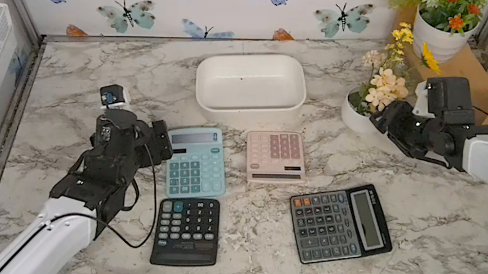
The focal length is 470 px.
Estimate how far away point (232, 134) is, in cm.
104.8
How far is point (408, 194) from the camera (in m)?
0.96
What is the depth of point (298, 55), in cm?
121.1
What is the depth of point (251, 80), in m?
1.15
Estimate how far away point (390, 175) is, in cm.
98.8
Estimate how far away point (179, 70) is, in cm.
117.2
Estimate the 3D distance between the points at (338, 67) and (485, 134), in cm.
52.8
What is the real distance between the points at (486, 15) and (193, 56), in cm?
75.4
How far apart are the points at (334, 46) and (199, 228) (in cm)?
59.7
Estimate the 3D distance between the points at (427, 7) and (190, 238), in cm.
69.6
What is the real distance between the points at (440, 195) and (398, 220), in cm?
11.3
